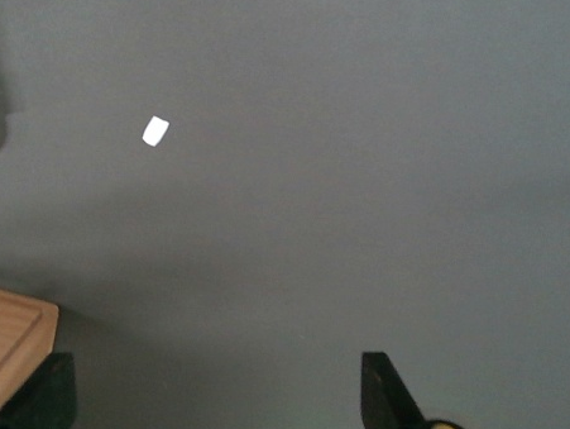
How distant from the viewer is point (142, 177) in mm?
500

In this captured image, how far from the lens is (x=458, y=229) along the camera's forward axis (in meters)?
0.553

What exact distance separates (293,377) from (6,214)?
0.378 metres

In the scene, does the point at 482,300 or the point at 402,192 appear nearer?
the point at 402,192

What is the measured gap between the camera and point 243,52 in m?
0.471

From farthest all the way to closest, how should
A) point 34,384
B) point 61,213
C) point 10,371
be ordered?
point 61,213 → point 10,371 → point 34,384

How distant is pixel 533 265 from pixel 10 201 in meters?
0.583

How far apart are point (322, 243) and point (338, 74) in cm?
18.1

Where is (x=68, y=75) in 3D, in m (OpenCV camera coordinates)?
(-0.215, -0.138, 0.461)

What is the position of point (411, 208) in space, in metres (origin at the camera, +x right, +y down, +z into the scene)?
(0.135, -0.007, 0.540)

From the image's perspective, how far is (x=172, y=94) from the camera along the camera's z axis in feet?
1.564

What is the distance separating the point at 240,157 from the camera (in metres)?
0.504

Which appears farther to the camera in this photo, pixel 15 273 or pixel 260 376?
pixel 260 376

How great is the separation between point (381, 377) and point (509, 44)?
0.470m

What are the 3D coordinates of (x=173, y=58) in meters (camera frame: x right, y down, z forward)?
(-0.110, -0.153, 0.466)

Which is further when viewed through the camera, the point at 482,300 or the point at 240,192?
the point at 482,300

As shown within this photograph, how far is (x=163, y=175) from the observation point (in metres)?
0.502

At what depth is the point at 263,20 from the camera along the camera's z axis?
46.3 centimetres

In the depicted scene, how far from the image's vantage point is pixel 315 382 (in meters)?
0.601

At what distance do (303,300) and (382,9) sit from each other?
319 mm

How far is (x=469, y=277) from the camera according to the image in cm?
57.4

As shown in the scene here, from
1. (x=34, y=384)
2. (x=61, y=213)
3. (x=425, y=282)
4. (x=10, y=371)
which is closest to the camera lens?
(x=34, y=384)

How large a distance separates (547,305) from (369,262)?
0.724 ft
